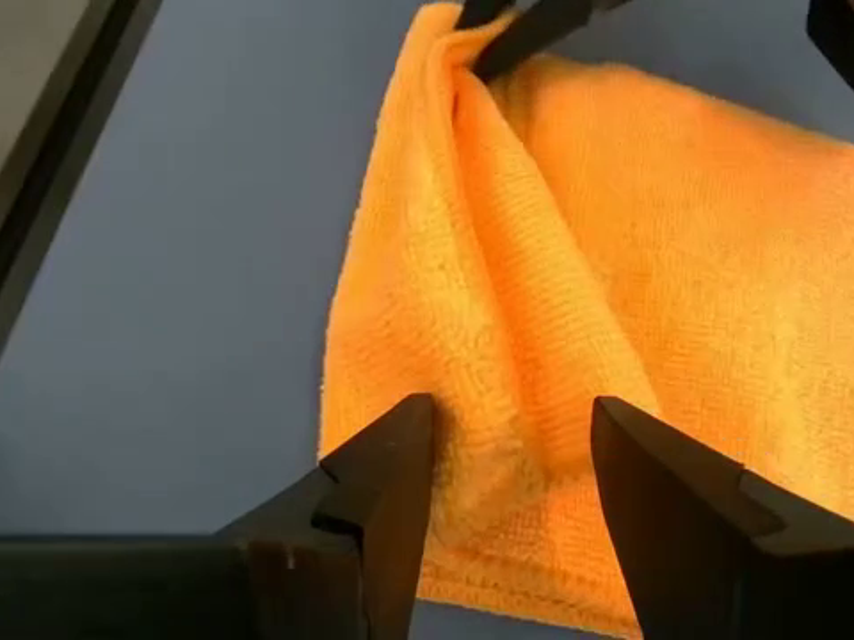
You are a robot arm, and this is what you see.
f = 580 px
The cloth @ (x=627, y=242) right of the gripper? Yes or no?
Yes
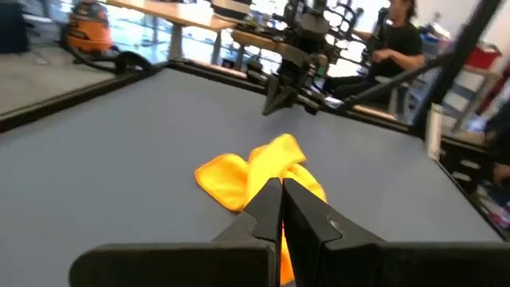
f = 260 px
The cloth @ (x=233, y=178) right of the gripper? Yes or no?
No
